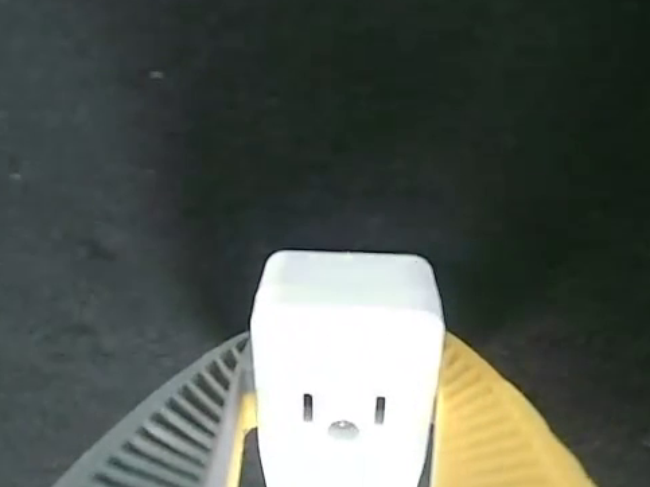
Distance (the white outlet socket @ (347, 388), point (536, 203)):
5 centimetres
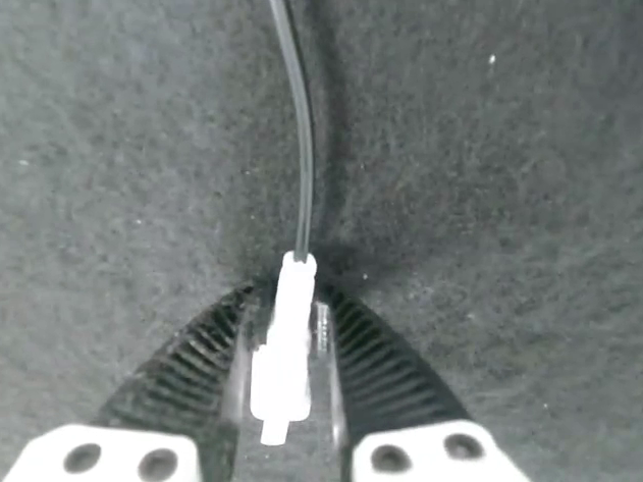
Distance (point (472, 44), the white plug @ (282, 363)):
8 centimetres
